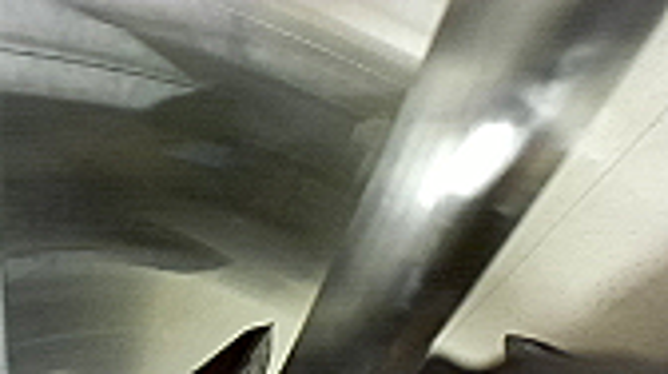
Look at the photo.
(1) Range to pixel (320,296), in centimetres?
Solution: Its depth is about 10.0 centimetres.
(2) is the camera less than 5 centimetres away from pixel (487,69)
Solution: No
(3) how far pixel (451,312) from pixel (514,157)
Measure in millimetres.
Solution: 44 millimetres
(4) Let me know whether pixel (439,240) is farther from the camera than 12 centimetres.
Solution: No
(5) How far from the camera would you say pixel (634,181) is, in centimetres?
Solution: It's roughly 64.3 centimetres from the lens.
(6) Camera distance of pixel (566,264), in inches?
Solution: 27.5 inches from the camera.
